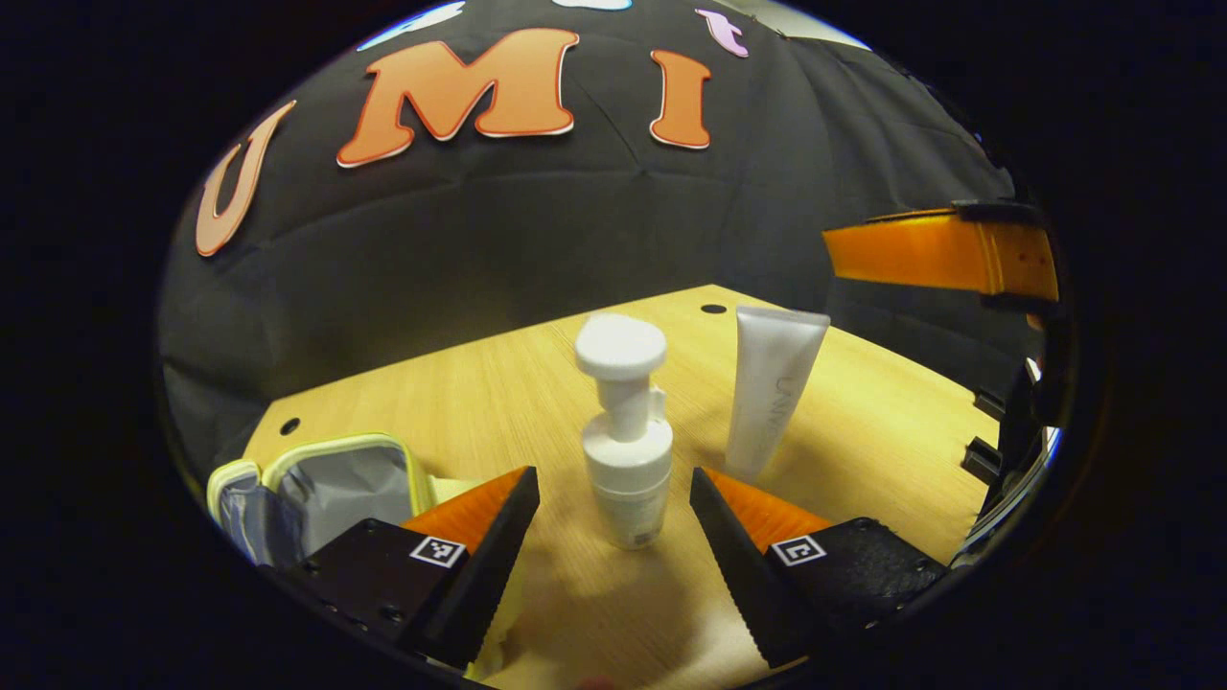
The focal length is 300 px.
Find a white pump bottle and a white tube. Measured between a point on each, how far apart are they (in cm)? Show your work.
White pump bottle: at (633, 518), depth: about 14.5 cm
White tube: at (781, 333), depth: about 15.6 cm
Difference in the image plane: about 14.6 cm
Depth difference = 15.6 - 14.5 = 1.1 cm
Straight-line distance = sqrt(difference in the image plane^2 + depth difference^2) = sqrt(14.6^2 + 1.1^2) = 14.6 cm
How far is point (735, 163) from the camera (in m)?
0.57
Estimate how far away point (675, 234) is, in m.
0.60
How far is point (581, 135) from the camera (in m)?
0.39
